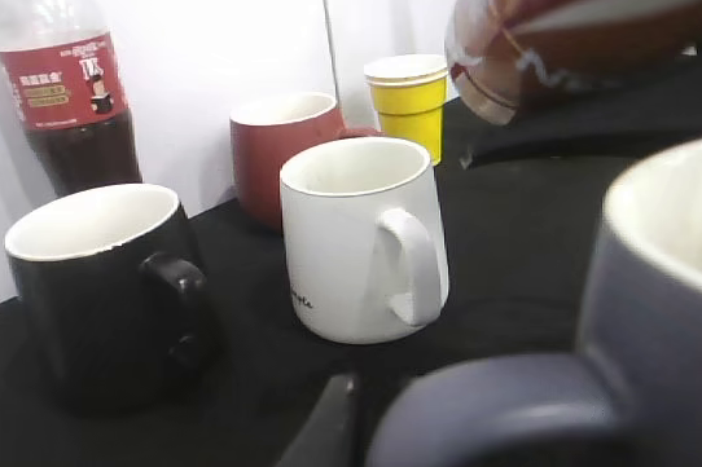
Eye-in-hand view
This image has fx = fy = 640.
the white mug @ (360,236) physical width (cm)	8.4
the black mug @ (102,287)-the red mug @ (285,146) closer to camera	black mug
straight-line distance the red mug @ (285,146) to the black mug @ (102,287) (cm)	18.8
